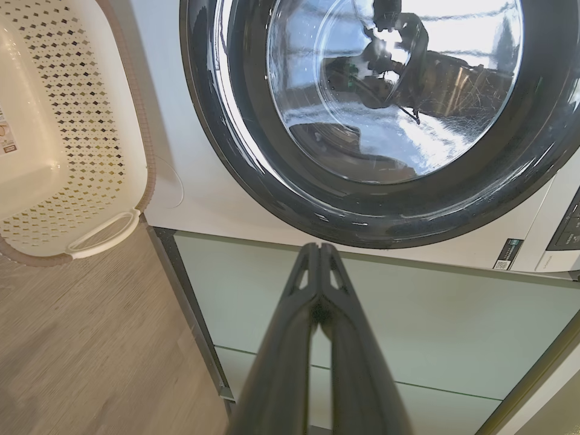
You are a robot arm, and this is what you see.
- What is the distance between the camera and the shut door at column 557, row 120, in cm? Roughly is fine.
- ~28 centimeters
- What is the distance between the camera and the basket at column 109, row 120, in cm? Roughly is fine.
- ~43 centimeters
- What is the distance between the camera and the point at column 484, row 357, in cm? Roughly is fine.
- ~57 centimeters
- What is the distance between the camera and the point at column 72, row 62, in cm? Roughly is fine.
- ~39 centimeters
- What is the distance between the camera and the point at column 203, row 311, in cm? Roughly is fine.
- ~76 centimeters
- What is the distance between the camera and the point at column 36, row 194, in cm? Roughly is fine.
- ~43 centimeters
